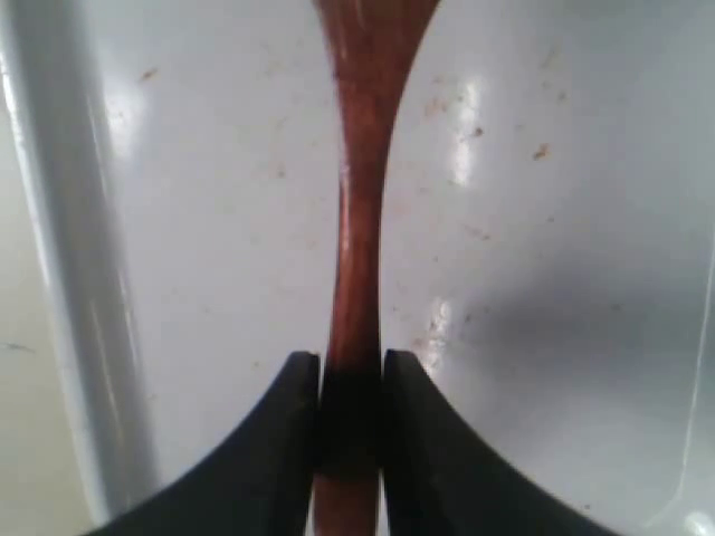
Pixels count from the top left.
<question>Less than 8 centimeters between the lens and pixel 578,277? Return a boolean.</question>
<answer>false</answer>
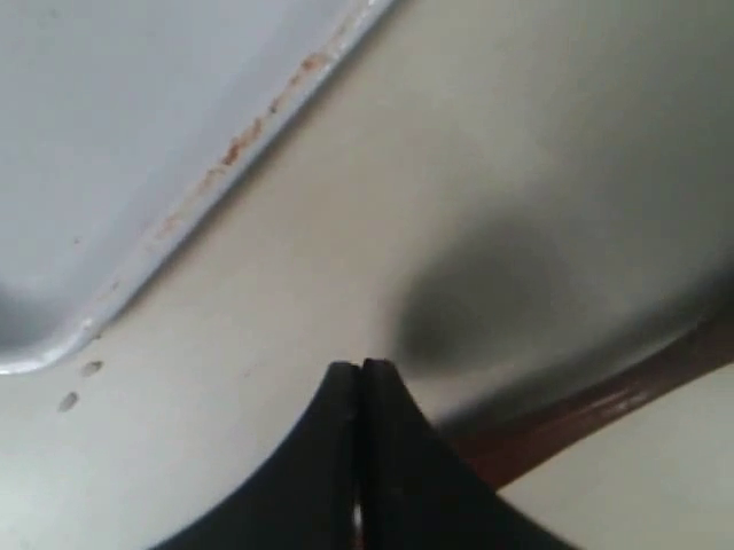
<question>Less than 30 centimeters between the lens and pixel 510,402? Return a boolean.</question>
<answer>true</answer>
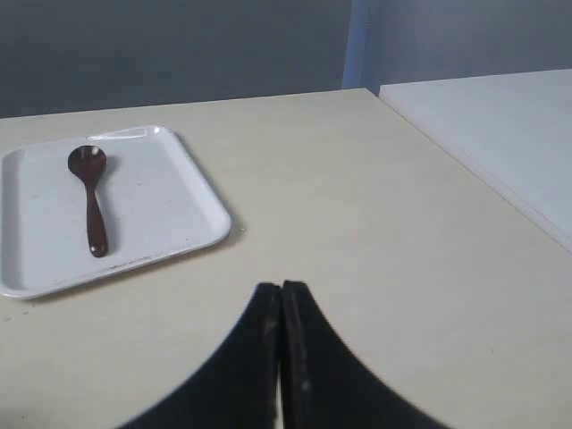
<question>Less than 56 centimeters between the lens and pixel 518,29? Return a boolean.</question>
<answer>false</answer>
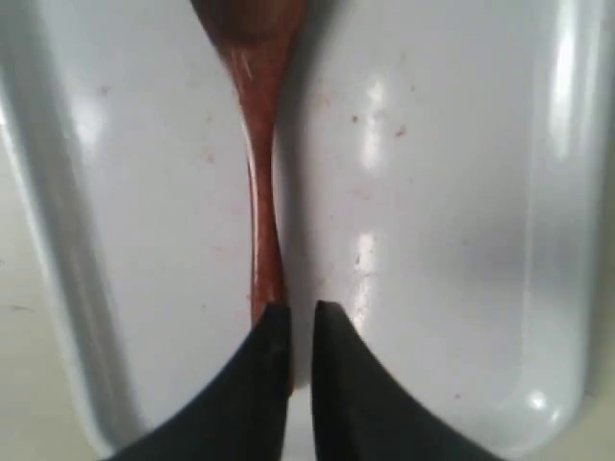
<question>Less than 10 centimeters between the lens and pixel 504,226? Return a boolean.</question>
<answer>false</answer>
